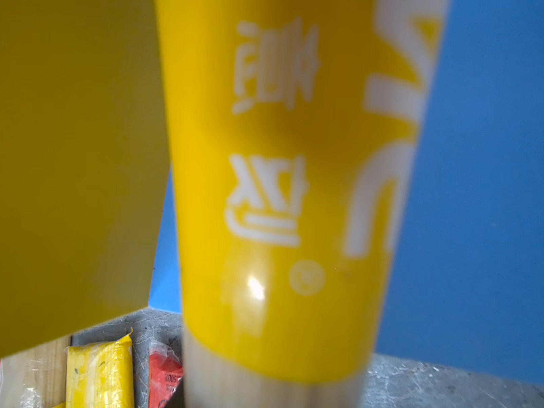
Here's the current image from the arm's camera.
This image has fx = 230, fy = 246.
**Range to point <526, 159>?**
About 104 mm from the camera.

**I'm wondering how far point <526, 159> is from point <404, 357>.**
Close to 94 mm.

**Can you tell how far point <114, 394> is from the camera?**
Close to 223 mm.

